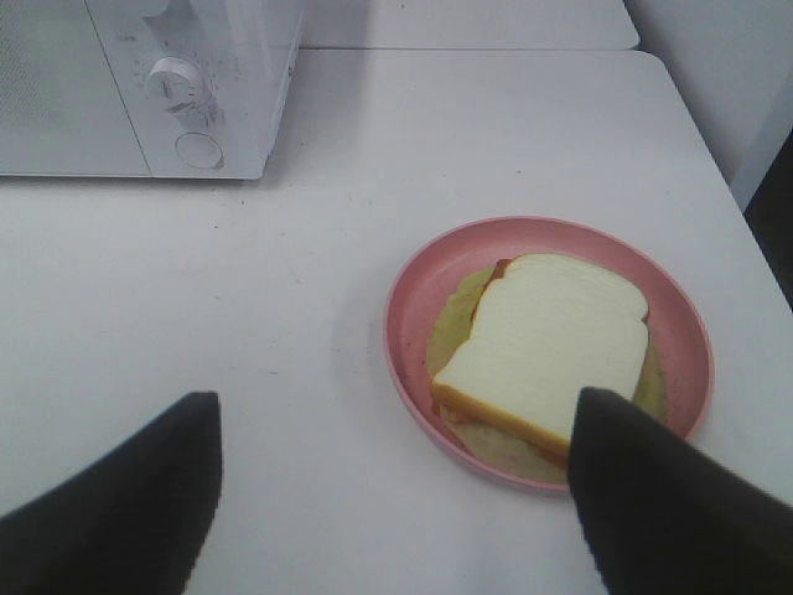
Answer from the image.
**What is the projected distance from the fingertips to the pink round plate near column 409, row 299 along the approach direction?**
0.30 meters

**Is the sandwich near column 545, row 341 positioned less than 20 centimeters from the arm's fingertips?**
nope

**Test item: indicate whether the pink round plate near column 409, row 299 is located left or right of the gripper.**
right

